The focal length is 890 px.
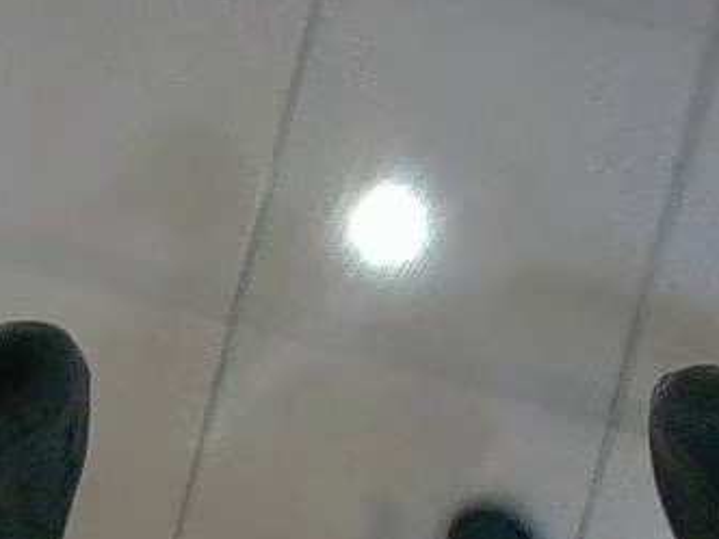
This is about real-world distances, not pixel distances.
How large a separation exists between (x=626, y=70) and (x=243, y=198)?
0.950 feet

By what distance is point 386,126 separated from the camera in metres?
0.655

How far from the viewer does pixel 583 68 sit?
64.4cm

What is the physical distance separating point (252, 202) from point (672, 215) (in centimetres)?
30.2

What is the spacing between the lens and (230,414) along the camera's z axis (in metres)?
0.655

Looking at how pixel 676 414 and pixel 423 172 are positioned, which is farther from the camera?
pixel 423 172

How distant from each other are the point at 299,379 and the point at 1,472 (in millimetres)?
586

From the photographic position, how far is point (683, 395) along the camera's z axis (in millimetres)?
94

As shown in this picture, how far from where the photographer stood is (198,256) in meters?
0.663

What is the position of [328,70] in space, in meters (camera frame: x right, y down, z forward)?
(-0.024, -0.146, 0.661)

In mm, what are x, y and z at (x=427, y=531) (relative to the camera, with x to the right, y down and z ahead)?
(49, 192, 635)

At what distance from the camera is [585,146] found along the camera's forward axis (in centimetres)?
64.3

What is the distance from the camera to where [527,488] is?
24.79 inches

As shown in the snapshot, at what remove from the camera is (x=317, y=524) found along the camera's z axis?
0.644 m

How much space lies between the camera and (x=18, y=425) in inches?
2.92

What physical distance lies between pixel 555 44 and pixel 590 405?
0.850 feet

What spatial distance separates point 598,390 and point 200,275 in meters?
0.303

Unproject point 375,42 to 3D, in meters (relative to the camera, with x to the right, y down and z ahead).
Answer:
(0.011, -0.165, 0.658)

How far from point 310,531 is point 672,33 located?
0.441 meters

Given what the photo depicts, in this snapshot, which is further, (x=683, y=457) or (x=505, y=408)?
(x=505, y=408)

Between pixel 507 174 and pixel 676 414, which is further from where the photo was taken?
pixel 507 174
